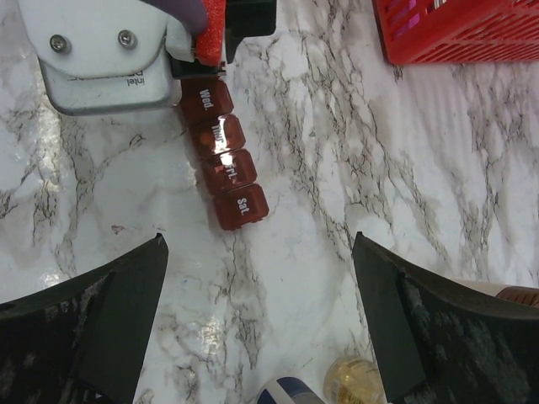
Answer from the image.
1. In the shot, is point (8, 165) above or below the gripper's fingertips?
Above.
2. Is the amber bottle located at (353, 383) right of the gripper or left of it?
Right.
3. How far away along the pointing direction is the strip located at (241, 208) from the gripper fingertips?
About 7.9 centimetres.
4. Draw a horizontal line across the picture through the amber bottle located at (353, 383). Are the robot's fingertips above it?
Yes.
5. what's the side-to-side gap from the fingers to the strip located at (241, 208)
Left by 1.7 centimetres.
